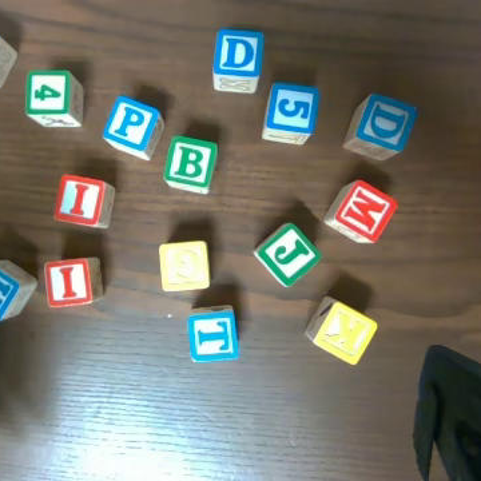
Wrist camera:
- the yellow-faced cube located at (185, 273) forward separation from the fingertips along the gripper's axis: 172 millimetres
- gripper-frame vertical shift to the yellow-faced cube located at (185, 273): 65 millimetres down
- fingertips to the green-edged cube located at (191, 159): 203 millimetres
